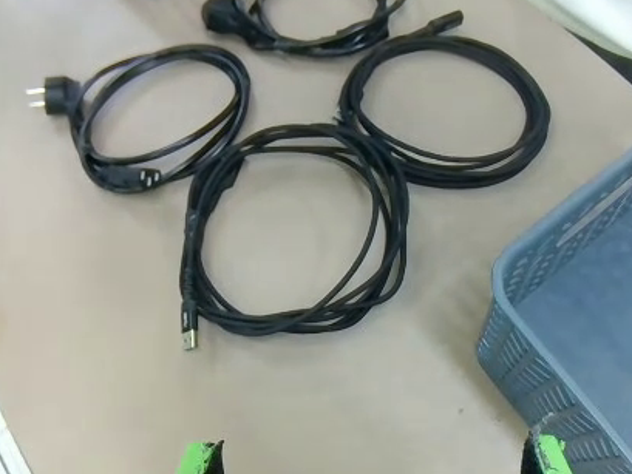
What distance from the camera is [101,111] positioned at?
48.9cm

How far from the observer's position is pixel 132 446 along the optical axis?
0.360m

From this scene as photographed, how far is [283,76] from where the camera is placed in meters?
0.481

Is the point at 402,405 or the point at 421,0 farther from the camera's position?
the point at 421,0

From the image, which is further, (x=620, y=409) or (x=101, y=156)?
(x=101, y=156)

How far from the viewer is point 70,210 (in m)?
0.446

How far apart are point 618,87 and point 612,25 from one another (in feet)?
0.196

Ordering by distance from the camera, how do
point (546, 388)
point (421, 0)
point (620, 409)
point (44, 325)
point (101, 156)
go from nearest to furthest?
point (546, 388) < point (620, 409) < point (44, 325) < point (101, 156) < point (421, 0)

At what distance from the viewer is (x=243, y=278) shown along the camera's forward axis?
0.404 metres

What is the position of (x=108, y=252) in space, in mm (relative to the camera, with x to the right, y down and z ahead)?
(-165, 9, 425)

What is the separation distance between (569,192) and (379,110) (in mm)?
168

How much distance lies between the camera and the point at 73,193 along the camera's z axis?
45.3 centimetres

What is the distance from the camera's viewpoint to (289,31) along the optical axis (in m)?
0.505

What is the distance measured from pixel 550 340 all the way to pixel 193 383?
9.86 inches

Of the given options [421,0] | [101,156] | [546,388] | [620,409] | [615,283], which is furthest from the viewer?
[421,0]

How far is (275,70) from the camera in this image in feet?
1.589

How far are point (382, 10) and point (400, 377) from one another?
1.060 ft

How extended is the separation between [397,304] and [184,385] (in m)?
0.160

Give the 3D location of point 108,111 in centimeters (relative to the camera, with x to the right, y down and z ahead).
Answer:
(-19.2, -11.8, 48.7)

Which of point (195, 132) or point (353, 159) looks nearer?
point (353, 159)

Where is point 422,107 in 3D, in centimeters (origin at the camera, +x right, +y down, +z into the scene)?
(8.7, -10.9, 45.3)

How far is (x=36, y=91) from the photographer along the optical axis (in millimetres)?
513

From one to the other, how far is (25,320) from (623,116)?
0.534 m
